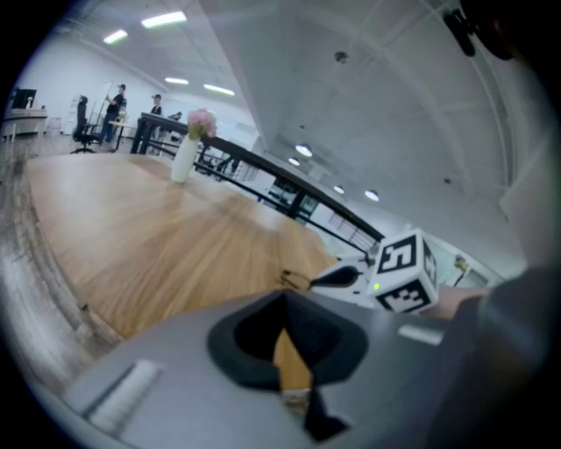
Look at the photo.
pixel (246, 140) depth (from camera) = 13.8 feet
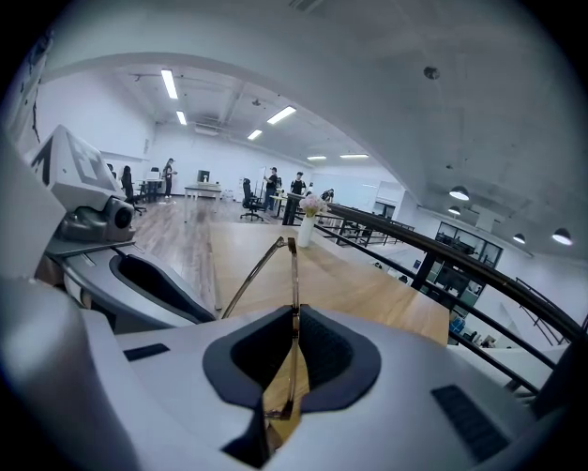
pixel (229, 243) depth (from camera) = 2.1 feet
